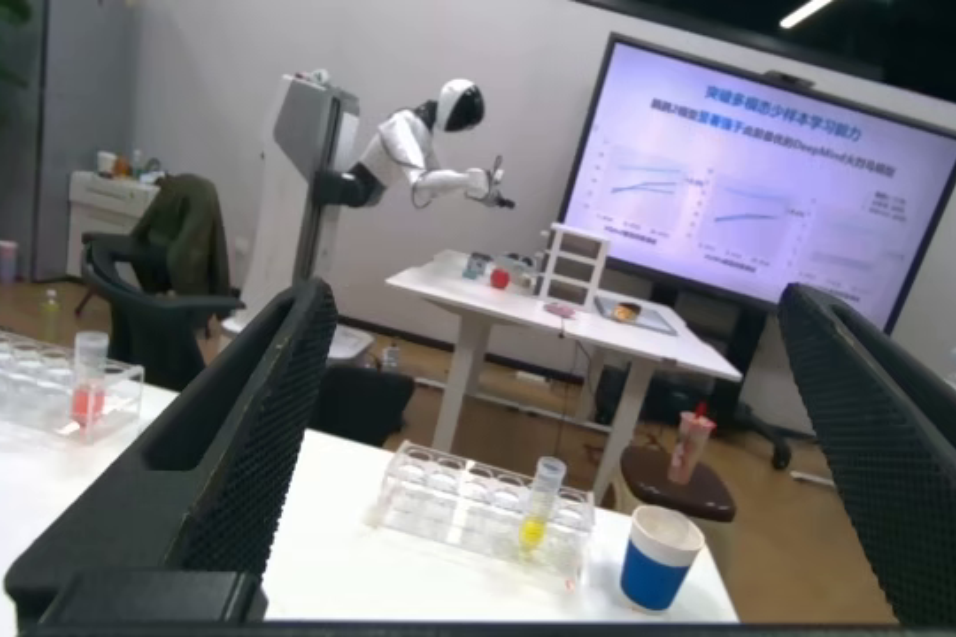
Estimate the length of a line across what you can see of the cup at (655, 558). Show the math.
True span ≈ 6.6 cm
Edge pixels: (627, 553), (691, 565)
Span in the image = √((691 - 627)² + (565 - 553)²) = 65 px
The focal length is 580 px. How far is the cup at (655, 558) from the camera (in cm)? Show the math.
Depth = focal length · true span / span in the image = 580 · 6.6 / 65 = 58.9 cm
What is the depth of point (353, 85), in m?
3.348
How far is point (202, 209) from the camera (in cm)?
268.4
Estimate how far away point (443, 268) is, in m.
2.350
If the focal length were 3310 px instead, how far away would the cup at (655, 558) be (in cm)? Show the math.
Depth = focal length · true span / span in the image = 3310 · 6.6 / 65 = 336.1 cm
